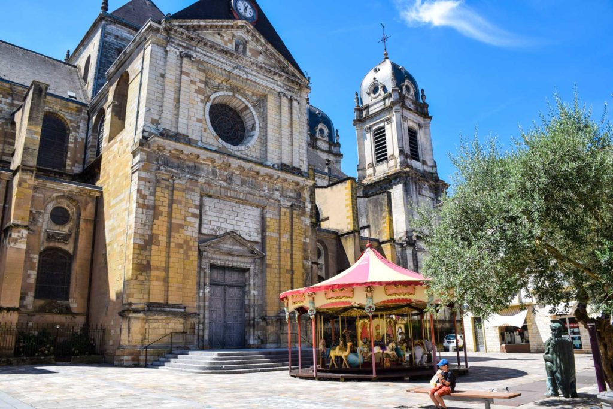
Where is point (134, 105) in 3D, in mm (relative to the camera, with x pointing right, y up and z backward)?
(-6762, 3918, -18625)

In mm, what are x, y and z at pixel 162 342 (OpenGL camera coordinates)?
(-4826, -4636, -15836)

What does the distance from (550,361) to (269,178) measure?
1361 cm

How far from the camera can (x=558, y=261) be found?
28.0 feet

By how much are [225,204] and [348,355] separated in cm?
858

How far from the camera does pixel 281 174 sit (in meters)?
20.9

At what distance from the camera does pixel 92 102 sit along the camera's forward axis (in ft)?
74.9

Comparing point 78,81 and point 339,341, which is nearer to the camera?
point 339,341

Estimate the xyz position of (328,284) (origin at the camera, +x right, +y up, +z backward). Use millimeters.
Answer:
(597, -2119, -12570)

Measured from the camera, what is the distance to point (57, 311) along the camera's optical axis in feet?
56.7

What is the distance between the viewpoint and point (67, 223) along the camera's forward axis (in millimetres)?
18594

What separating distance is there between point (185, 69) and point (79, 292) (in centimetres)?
975

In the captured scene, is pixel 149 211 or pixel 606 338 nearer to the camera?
pixel 606 338

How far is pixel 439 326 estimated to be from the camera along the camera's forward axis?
32000mm

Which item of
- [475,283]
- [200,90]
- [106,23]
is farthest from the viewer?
[106,23]

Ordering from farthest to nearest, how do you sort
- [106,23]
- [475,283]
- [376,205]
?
[376,205], [106,23], [475,283]

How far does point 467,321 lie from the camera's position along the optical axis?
95.3ft

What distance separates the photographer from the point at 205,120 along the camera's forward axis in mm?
19672

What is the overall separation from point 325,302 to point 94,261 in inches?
417

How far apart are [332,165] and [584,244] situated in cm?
3868

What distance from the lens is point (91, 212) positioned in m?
19.2

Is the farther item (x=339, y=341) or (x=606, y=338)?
(x=339, y=341)

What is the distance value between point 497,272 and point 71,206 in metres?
16.5
